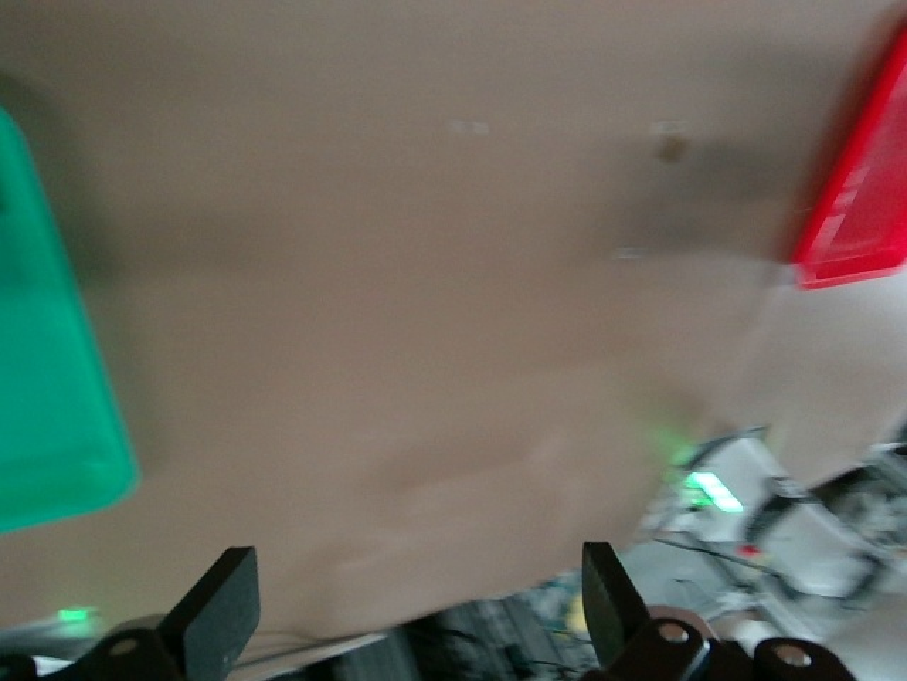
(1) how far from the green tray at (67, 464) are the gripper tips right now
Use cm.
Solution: 42.4
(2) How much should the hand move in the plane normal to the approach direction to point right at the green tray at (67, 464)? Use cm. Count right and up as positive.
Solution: [-31.3, -6.0]
